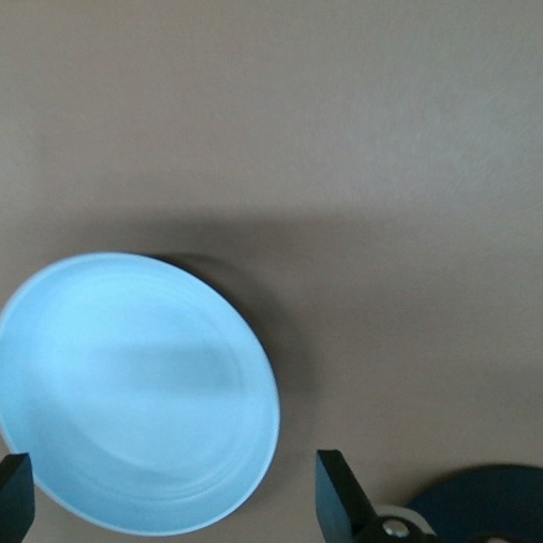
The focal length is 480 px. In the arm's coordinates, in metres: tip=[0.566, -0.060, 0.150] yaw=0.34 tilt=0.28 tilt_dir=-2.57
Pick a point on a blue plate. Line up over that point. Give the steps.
Blue plate: at (133, 382)
Where the gripper would land: (247, 344)
Offset right in the picture ≈ -0.080 m
Offset up in the picture ≈ -0.035 m
Picture right, in the arm's axes = (cos(yaw), sin(yaw)) = (cos(0.34), sin(0.34)) = (0.943, 0.333)
Picture up, in the arm's axes = (-sin(yaw), cos(yaw)) = (-0.333, 0.943)
Move = offset right × picture right + offset up × picture up = -0.080 × (0.943, 0.333) + (-0.035) × (-0.333, 0.943) = (-0.064, -0.060) m
New position = tip + move = (0.566, -0.060) + (-0.064, -0.060) = (0.502, -0.120) m
Distance to move = √((-0.064)² + (-0.060)²) = 0.088 m
Already lined up (within 0.02 m)? 0.088 ≥ 0.02, so no
